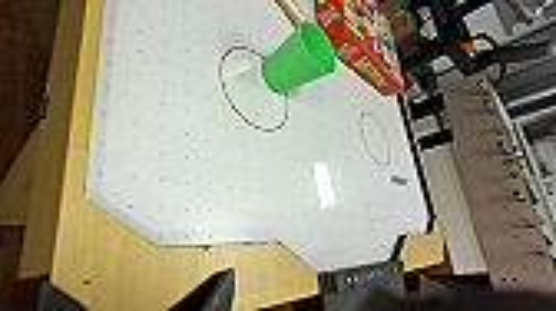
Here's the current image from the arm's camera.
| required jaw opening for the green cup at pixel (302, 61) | 6 cm |
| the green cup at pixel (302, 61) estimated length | 11 cm |
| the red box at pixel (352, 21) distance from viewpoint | 62 cm |
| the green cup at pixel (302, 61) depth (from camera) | 39 cm |
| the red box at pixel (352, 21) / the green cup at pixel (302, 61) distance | 30 cm |
